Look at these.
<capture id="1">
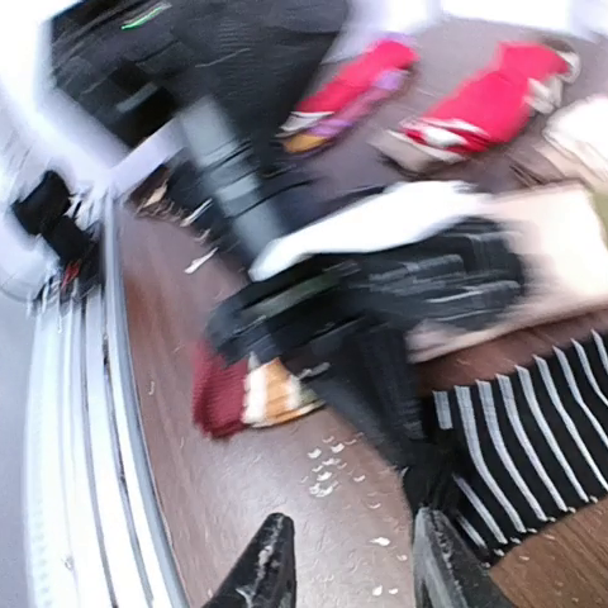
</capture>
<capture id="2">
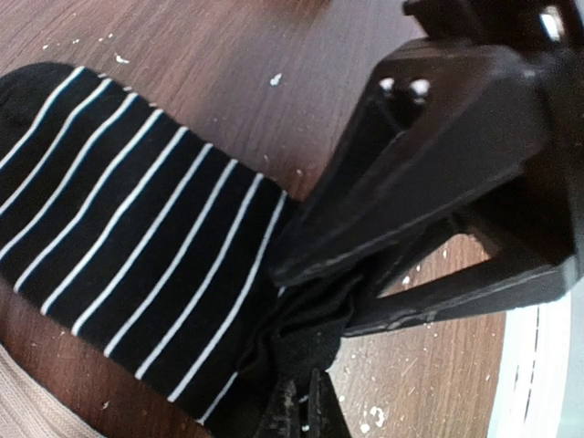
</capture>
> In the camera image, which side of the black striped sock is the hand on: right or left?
right
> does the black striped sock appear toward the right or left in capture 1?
right
